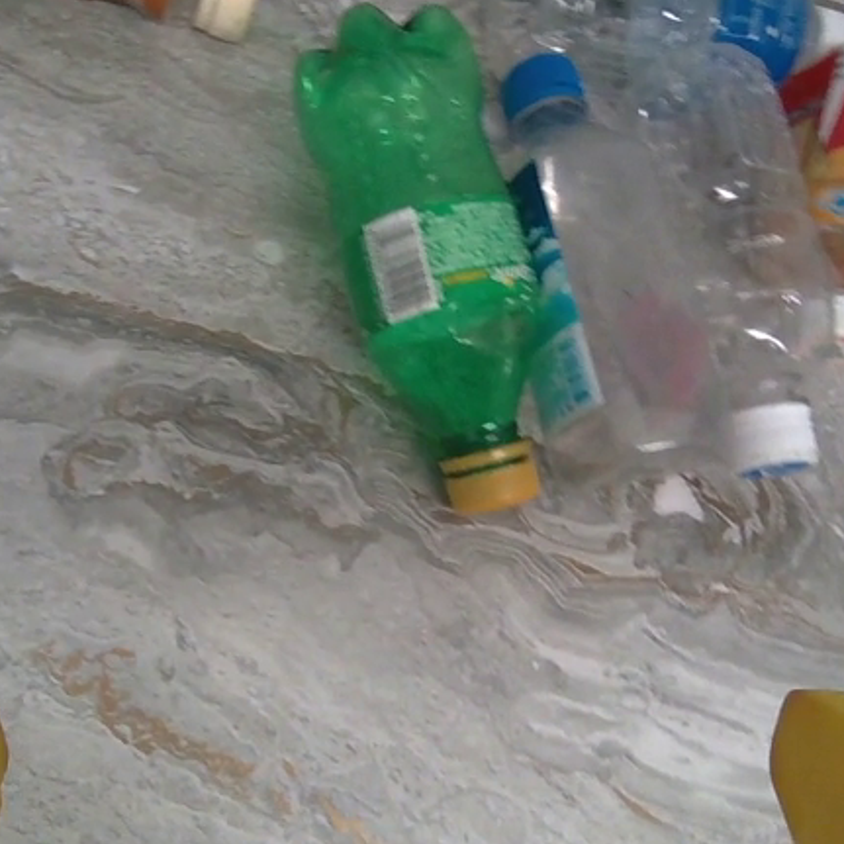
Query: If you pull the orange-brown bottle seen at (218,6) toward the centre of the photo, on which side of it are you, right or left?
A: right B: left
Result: A
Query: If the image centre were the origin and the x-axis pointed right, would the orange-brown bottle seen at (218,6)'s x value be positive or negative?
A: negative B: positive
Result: A
